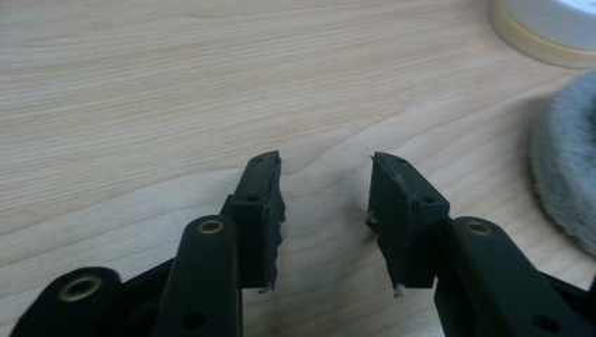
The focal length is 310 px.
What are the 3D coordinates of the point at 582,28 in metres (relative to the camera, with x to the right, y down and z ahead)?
(0.129, -0.064, 0.138)

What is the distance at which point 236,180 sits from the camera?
0.117 meters

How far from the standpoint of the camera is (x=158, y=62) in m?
0.148

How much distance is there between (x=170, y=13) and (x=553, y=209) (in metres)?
0.200

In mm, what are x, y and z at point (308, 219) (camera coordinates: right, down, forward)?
(4, 18, 110)

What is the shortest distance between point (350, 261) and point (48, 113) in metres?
0.140

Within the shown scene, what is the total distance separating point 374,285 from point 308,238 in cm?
2.7

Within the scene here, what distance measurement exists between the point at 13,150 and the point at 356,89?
14.5 centimetres

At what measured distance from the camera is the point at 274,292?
97 millimetres

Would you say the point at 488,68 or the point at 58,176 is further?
the point at 488,68

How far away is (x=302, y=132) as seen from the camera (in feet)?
0.424

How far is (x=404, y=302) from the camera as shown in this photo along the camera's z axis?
0.097 meters

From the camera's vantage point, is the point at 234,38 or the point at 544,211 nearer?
the point at 544,211

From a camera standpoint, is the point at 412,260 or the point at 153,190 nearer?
the point at 412,260

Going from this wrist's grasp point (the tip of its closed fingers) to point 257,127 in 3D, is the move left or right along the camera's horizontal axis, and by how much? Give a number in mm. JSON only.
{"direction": "left", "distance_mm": 27}

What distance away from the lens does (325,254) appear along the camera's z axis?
10.4cm

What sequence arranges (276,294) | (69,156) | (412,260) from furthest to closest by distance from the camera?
(69,156), (276,294), (412,260)

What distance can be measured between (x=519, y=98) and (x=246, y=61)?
0.130 metres

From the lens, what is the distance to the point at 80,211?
0.109 m

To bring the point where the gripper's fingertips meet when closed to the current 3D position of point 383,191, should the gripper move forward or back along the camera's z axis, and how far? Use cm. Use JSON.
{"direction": "back", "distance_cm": 2.8}

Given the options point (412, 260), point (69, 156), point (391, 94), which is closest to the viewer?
point (412, 260)

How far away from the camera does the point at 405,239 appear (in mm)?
72

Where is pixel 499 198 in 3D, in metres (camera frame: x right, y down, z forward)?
(0.076, 0.011, 0.115)

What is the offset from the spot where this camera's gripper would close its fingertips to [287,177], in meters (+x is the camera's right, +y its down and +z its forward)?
(-0.014, -0.004, 0.005)

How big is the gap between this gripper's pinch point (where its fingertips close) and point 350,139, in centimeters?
2.7

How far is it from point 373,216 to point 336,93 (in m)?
0.064

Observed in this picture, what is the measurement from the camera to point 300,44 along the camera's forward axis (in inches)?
6.19
